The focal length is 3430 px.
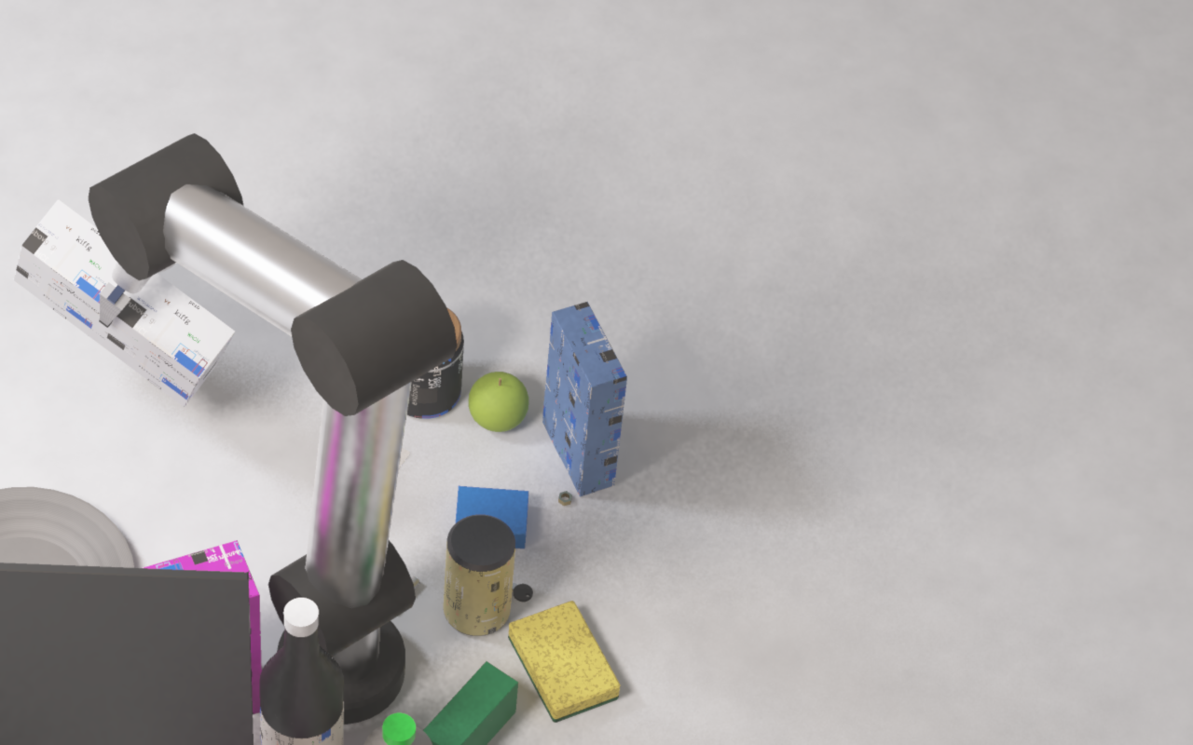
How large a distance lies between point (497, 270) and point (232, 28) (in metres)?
0.447

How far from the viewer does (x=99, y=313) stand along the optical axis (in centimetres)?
328.6

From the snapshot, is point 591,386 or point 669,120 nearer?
point 591,386

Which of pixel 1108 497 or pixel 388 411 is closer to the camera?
pixel 388 411

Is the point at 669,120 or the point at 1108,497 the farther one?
the point at 669,120

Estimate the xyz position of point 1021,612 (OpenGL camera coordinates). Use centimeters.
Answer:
(42.3, -23.9, -341.9)

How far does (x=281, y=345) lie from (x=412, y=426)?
16.9cm

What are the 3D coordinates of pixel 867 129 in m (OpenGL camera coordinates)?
(0.299, 0.268, -3.793)

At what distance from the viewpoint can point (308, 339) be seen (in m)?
2.829

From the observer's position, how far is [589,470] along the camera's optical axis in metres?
3.437

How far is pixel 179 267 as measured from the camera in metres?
3.614

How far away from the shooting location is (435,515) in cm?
344.4

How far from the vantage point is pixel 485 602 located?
3.310 meters

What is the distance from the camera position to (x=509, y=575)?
3300 mm

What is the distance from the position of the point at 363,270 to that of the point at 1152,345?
83.9cm

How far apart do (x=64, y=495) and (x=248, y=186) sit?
0.456 meters

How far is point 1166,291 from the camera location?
3681 millimetres
